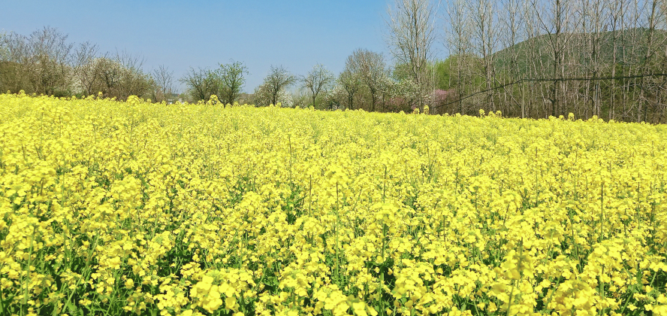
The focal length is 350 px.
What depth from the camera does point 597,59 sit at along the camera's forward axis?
2884cm

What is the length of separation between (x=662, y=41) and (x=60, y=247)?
37221 millimetres

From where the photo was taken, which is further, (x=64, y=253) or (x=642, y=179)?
(x=642, y=179)

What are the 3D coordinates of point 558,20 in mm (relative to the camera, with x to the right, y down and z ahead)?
(15925, -9679, 24369)

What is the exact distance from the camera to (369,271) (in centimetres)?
353

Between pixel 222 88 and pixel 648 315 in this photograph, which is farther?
pixel 222 88

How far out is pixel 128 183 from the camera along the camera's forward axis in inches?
148

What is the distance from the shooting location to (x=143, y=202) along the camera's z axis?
5.07m

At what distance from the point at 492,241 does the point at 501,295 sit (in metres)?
1.81

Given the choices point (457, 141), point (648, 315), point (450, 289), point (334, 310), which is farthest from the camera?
point (457, 141)

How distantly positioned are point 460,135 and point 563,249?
8.69 metres

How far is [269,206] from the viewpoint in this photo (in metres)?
4.93

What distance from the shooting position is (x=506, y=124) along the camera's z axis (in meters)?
15.3

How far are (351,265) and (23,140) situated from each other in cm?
563

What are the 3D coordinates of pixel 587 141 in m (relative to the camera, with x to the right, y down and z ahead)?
(8.22, -0.52, 11.07)

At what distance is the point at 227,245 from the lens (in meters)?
3.55

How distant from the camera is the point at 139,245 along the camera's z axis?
4.09m

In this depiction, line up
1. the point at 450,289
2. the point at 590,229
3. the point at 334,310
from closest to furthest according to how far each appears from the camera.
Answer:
1. the point at 334,310
2. the point at 450,289
3. the point at 590,229

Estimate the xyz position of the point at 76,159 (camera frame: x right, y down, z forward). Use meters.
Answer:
(-3.93, 0.02, 5.54)

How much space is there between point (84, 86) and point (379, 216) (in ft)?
170

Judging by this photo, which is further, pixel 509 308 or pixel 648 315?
pixel 648 315

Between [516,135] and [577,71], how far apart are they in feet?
96.3

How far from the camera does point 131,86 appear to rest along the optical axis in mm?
44023
